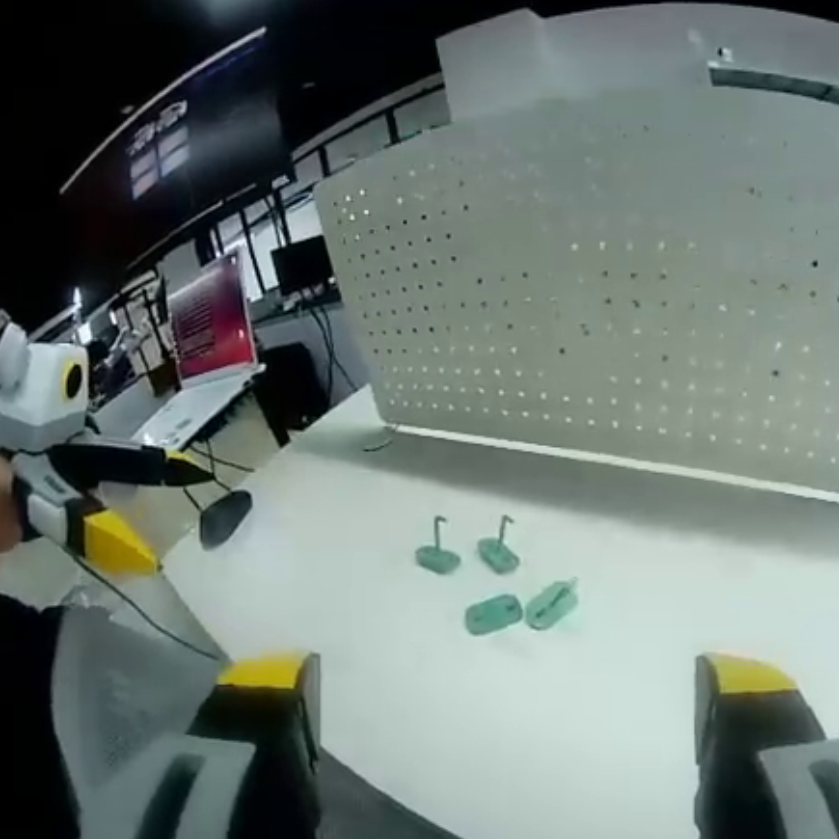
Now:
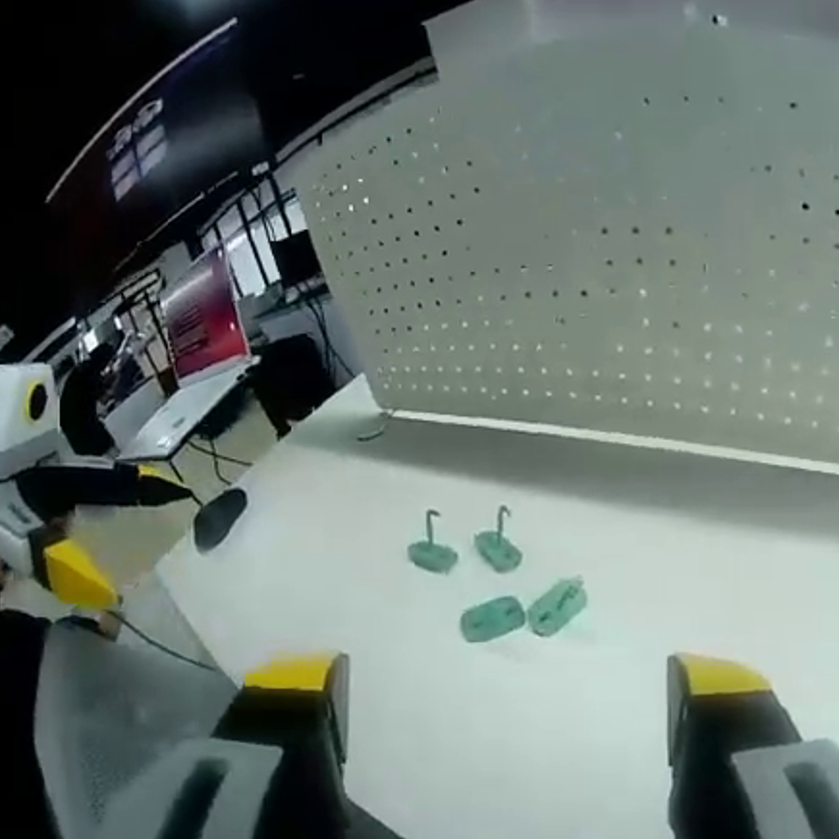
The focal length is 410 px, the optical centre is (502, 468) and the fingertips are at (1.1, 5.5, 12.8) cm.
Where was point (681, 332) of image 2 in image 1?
[669, 365]
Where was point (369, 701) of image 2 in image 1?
[379, 686]
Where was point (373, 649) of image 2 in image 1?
[380, 639]
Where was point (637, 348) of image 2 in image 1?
[628, 378]
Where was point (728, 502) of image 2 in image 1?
[707, 518]
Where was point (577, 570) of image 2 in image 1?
[573, 573]
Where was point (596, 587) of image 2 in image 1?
[589, 589]
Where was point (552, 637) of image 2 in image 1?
[547, 631]
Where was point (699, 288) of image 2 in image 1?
[687, 327]
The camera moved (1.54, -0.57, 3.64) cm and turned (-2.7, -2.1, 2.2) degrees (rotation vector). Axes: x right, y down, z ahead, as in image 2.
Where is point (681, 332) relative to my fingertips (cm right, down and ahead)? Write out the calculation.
Match in image 1: (669, 365)
Lens distortion: too large to triangulate
Estimated depth ~ 29.2 cm
Right of the camera ~ 14.3 cm
Down from the camera ~ -10.8 cm
Offset = (right, down, depth) - fingertips = (14.3, -10.8, 29.2) - (1.1, 5.5, 12.8) = (13.2, -16.3, 16.4) cm
Between the fingers? no
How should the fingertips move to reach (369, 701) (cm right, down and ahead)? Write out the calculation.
Match in image 1: (379, 686)
Lens distortion: too large to triangulate
Estimated depth ~ 24.0 cm
Right of the camera ~ -9.3 cm
Down from the camera ~ 16.2 cm
Offset = (right, down, depth) - fingertips = (-9.3, 16.2, 24.0) - (1.1, 5.5, 12.8) = (-10.4, 10.7, 11.2) cm
Between the fingers? no
